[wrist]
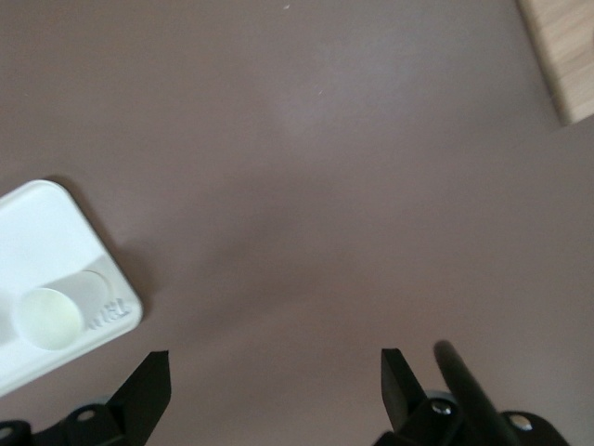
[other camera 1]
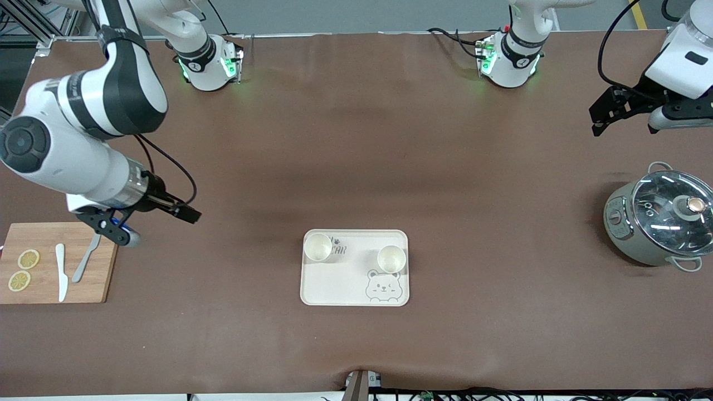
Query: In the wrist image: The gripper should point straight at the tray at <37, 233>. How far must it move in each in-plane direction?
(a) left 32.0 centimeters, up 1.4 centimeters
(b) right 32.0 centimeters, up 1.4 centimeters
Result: a
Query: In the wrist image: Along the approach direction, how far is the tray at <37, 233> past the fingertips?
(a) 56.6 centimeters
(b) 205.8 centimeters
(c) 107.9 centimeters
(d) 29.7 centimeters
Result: d
